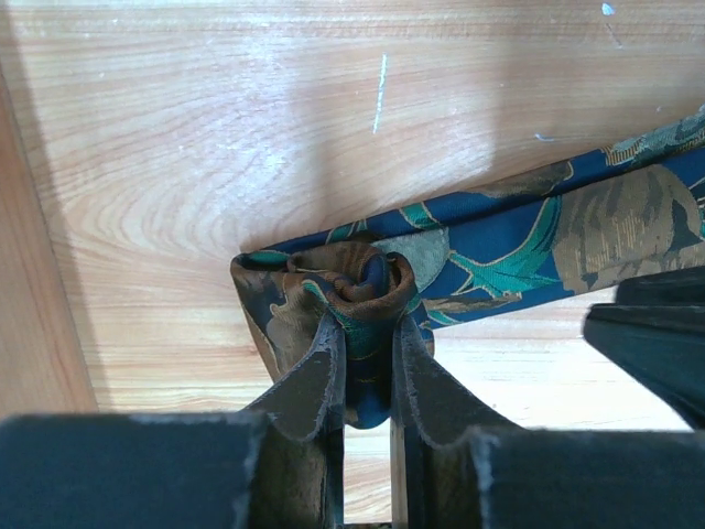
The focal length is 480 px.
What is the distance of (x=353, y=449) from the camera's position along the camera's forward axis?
8.71 inches

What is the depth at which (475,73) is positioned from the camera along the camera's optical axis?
145mm

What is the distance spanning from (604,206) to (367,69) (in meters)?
0.087

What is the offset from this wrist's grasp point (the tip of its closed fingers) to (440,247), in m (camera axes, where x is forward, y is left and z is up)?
(0.011, -0.023, 0.025)

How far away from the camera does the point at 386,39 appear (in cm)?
14.1

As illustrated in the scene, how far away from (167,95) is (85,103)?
2.6cm

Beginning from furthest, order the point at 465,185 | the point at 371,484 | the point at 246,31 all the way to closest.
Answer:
the point at 371,484
the point at 465,185
the point at 246,31

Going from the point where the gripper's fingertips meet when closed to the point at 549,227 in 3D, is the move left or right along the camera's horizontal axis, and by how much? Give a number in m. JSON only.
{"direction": "right", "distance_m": 0.058}

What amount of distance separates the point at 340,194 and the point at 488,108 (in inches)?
2.18

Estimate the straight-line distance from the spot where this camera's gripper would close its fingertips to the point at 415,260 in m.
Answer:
0.028

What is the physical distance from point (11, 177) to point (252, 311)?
8.4 cm

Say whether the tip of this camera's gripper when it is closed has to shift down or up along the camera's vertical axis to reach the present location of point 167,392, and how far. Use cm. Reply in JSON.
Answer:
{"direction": "down", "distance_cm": 3.5}

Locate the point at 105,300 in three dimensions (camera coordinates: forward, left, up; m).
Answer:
(0.183, 0.092, -0.013)

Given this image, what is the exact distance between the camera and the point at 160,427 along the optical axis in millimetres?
35

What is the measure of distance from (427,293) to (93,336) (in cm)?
13.1

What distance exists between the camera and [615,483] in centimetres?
3.1

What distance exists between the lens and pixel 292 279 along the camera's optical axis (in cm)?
14.4

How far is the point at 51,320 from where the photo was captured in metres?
0.172

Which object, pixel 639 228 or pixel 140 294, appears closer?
pixel 639 228

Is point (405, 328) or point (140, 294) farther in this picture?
point (140, 294)

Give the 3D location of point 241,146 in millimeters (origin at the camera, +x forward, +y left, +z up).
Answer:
(156, 35, 38)

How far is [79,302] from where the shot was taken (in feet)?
0.600

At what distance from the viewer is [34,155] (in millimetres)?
157

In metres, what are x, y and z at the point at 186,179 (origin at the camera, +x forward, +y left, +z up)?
(0.161, 0.055, 0.028)

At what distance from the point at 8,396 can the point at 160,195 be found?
3.05 inches

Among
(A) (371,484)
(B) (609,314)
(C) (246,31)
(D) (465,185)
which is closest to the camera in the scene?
(B) (609,314)

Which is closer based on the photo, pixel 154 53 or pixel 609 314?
pixel 609 314
